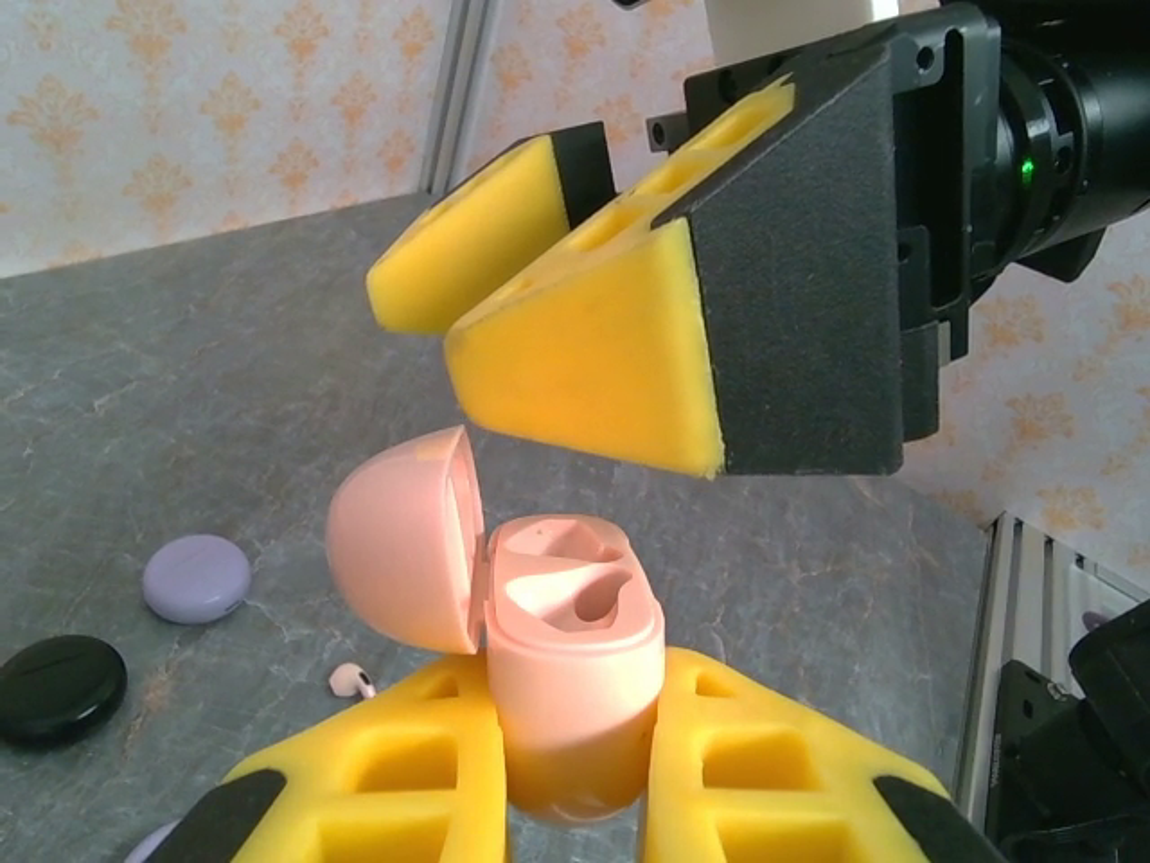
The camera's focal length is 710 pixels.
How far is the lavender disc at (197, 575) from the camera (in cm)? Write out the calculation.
Actual span ~ 4.8 cm
Edges: (197, 534), (197, 624)
Span in pixels = 624 - 534 = 90 px
Depth = focal length * actual span / span in pixels = 710 * 4.8 / 90 = 37.9 cm
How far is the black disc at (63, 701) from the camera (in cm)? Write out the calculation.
Actual span ~ 4.7 cm
Edges: (63, 635), (63, 747)
Span in pixels = 747 - 635 = 112 px
Depth = focal length * actual span / span in pixels = 710 * 4.7 / 112 = 29.8 cm
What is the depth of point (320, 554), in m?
0.408
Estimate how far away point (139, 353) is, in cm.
48.6
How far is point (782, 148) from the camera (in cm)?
8.4
